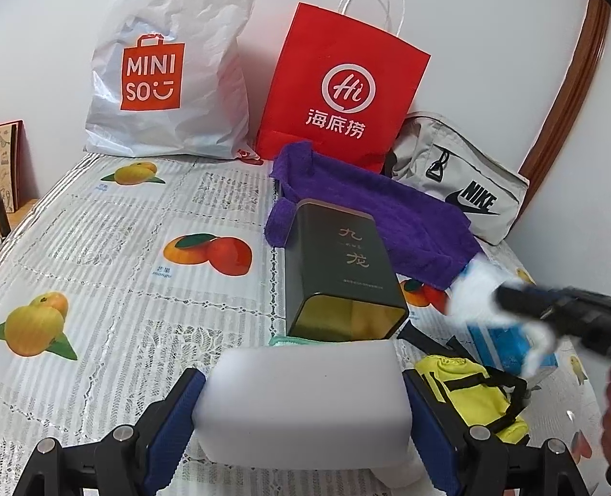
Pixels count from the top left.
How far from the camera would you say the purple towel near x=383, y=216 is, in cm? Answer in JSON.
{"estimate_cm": 43.8}
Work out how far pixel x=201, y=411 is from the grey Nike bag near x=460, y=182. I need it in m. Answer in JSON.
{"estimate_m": 0.557}
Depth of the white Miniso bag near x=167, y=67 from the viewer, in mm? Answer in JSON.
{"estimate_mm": 281}
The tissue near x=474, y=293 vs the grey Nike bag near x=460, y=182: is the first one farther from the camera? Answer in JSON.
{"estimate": false}
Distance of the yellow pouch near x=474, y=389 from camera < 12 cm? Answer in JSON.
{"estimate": false}
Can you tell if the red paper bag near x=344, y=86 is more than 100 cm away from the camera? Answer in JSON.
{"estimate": false}
